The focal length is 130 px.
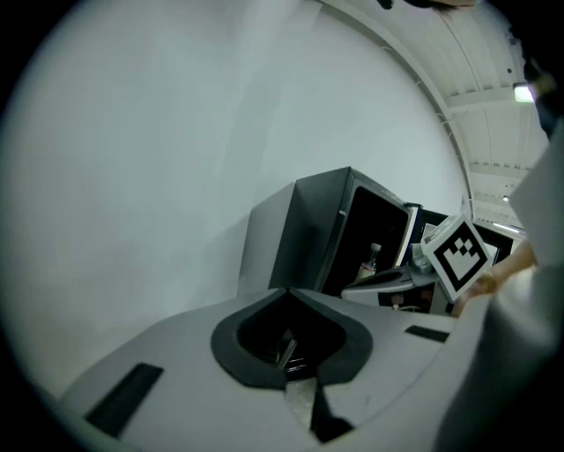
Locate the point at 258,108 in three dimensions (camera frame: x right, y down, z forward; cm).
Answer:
(-10.2, -46.7, 43.7)

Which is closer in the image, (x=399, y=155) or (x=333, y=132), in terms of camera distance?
(x=333, y=132)

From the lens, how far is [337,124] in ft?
1.930

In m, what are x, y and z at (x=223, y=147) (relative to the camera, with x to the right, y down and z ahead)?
(-0.224, -0.280, 0.432)

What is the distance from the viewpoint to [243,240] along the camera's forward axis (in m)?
0.536

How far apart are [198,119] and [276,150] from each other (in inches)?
13.38

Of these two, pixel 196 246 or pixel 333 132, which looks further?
pixel 333 132

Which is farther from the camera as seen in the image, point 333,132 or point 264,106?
point 333,132

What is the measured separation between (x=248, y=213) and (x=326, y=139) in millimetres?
533

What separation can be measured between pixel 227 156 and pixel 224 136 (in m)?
0.079

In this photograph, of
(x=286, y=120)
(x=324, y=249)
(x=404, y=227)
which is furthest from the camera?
(x=286, y=120)

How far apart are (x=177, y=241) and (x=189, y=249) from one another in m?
0.059

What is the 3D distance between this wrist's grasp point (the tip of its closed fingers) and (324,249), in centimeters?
22.4

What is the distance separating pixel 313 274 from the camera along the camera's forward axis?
33.6cm

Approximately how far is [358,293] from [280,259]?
1.508 ft

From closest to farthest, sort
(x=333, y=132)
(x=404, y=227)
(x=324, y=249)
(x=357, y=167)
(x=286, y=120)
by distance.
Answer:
(x=324, y=249) → (x=404, y=227) → (x=286, y=120) → (x=333, y=132) → (x=357, y=167)

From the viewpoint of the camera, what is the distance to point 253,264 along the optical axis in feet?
2.128

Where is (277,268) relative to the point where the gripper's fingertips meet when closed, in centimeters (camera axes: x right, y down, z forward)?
(-4.0, 16.5, 50.8)

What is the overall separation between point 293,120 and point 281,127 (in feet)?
0.243

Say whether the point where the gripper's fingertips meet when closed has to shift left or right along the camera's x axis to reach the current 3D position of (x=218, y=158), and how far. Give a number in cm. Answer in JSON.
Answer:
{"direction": "left", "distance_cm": 24.7}

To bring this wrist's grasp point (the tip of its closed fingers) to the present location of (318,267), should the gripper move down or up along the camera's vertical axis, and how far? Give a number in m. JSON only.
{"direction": "down", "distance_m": 0.059}

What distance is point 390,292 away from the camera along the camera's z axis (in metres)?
0.123

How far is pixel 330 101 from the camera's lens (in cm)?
54.6

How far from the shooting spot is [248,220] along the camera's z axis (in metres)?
0.524

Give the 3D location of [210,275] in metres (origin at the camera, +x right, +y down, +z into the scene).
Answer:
(-0.322, 0.230, 0.518)

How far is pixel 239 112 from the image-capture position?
0.418m

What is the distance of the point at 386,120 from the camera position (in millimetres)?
660
